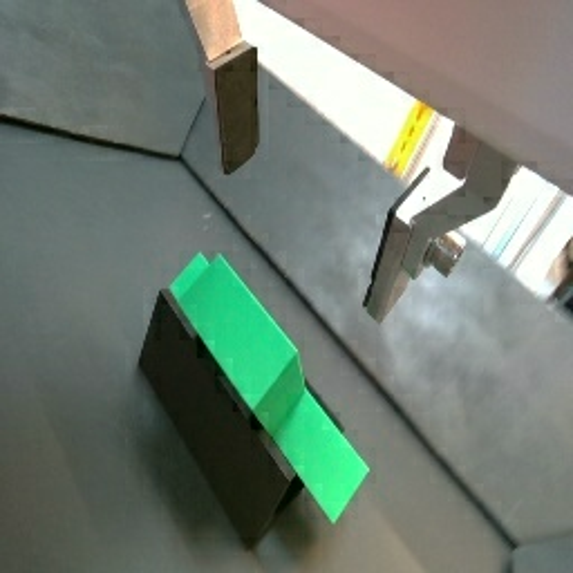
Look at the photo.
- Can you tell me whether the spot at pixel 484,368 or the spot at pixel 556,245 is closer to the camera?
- The spot at pixel 484,368
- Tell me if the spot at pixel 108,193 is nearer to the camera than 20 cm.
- Nope
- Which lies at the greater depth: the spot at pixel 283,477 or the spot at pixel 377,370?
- The spot at pixel 377,370
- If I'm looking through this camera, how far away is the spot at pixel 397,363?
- 39.3 cm
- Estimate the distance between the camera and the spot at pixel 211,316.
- 17.9 cm
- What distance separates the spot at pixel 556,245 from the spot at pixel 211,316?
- 49.4 cm
